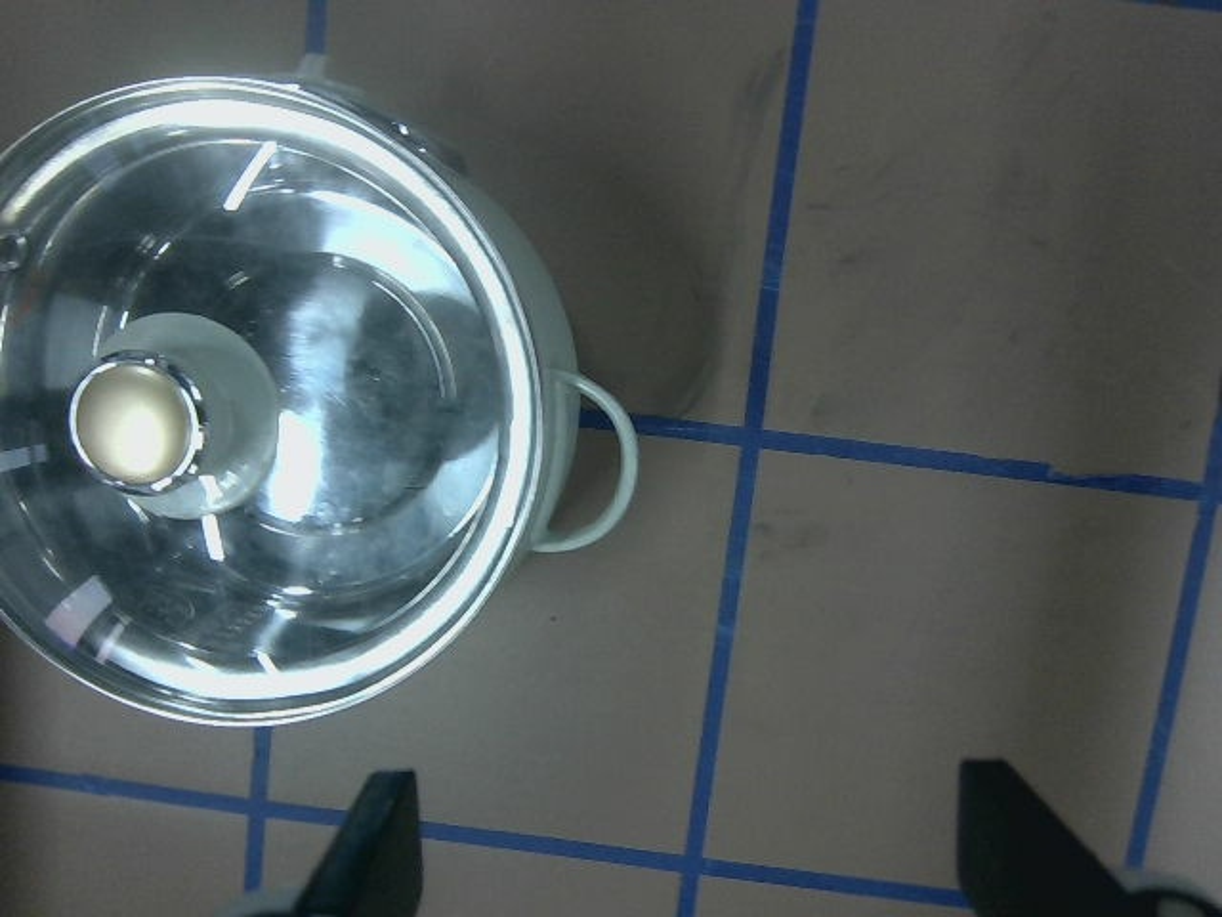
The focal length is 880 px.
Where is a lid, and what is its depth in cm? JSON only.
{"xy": [167, 501], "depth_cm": 29.1}
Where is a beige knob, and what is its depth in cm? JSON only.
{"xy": [134, 411], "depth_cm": 26.8}
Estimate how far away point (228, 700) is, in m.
0.347
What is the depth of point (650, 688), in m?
0.475
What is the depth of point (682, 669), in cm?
47.3
